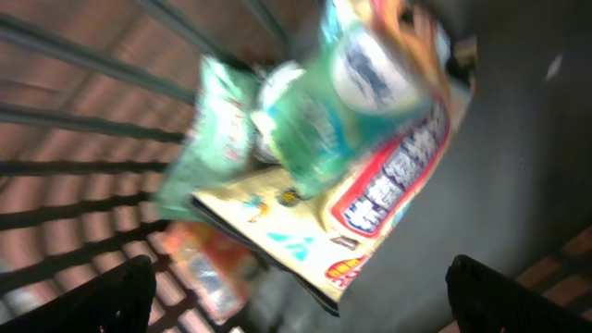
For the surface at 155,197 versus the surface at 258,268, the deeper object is the surface at 258,268.
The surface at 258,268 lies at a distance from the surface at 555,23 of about 277 millimetres.
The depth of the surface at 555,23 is 204 millimetres.
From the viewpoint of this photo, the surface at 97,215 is 200 millimetres away.
